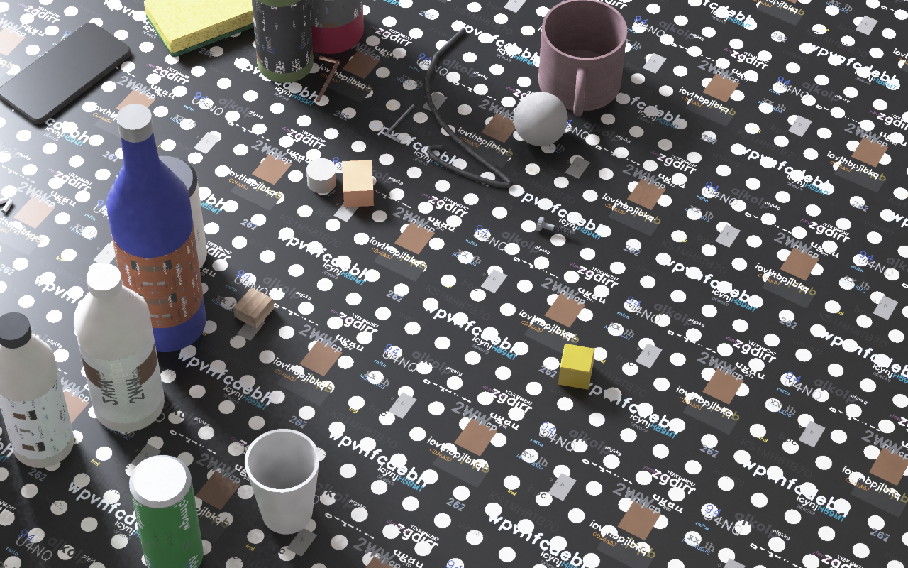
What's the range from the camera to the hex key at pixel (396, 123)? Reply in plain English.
I'd estimate 7.1ft.

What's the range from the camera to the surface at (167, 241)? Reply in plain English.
I'd estimate 6.1ft.

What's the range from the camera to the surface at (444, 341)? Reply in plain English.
I'd estimate 6.6ft.

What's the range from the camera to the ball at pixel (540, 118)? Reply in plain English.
I'd estimate 6.9ft.

